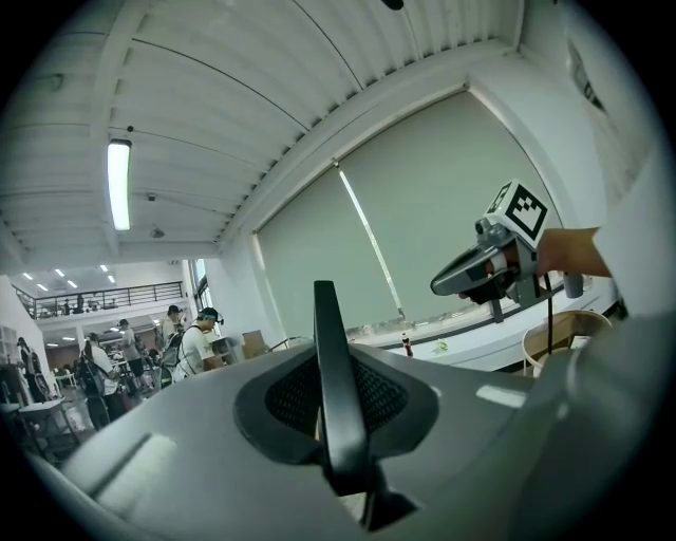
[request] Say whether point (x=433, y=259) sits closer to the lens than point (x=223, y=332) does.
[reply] Yep
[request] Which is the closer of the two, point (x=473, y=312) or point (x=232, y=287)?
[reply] Point (x=473, y=312)
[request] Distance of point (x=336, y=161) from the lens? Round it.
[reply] 1.7 m
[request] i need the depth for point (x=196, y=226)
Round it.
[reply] 2.2 m
